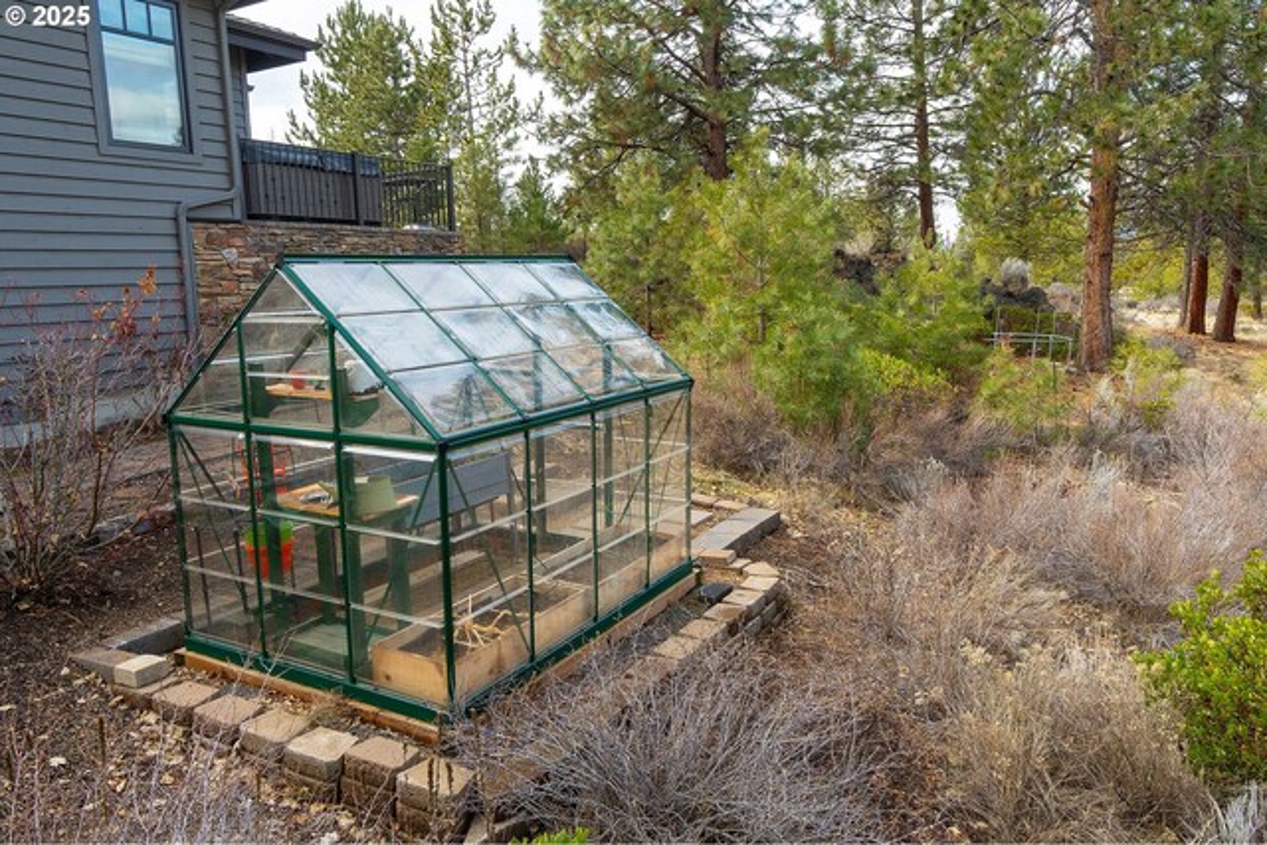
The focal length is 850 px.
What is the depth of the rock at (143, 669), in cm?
453.5
